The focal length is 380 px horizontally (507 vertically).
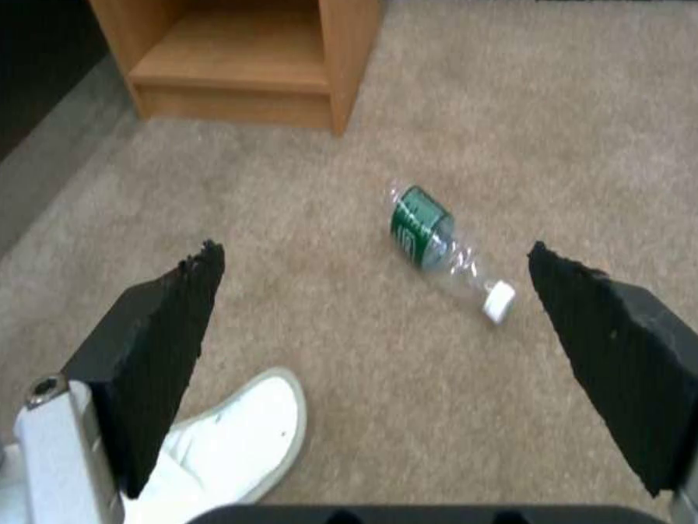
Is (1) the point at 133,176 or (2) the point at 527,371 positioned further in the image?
(1) the point at 133,176

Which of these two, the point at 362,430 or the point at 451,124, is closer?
the point at 362,430

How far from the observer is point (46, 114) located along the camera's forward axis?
71.7 cm

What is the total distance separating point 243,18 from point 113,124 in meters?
0.277

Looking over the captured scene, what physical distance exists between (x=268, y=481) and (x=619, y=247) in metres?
0.432

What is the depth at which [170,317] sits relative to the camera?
93 millimetres

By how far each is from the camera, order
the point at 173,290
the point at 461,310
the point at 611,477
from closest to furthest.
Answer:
the point at 173,290 < the point at 611,477 < the point at 461,310

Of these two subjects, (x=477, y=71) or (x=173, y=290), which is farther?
(x=477, y=71)

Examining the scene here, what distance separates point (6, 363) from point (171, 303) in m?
0.530

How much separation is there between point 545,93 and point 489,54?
120mm

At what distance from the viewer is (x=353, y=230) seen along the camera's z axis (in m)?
0.501

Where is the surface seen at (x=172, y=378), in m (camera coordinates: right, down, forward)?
(-0.044, 0.022, 0.093)

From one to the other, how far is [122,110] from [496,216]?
67.2cm

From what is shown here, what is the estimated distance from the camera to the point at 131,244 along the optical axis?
53.3cm

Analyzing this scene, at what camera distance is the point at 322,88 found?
563 millimetres

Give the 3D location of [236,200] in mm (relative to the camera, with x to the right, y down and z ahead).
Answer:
(-164, -68, 554)

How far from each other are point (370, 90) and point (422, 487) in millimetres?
488

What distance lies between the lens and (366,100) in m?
0.641

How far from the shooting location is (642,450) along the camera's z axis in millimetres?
83

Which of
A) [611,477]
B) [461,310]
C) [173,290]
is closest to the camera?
[173,290]

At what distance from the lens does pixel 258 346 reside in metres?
0.434

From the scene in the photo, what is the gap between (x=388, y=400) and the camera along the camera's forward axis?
385mm

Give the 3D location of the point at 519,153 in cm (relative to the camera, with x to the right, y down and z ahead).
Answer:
(24.2, -11.5, 53.4)
